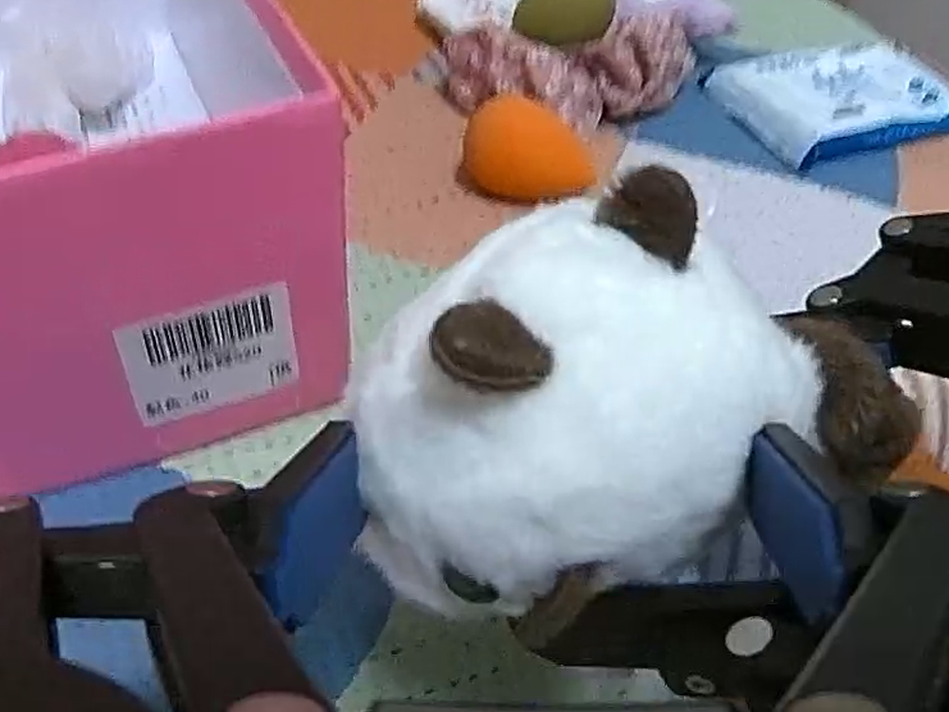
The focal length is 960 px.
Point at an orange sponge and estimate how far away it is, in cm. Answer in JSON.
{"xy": [523, 147], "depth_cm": 36.9}
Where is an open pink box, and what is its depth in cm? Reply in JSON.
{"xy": [4, 199], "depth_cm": 19.2}
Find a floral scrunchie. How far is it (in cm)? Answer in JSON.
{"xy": [606, 71], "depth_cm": 42.2}
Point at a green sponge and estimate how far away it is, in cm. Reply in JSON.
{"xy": [564, 7], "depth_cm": 42.0}
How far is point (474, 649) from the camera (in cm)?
22.6
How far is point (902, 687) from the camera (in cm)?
6.3
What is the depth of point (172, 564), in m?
0.084
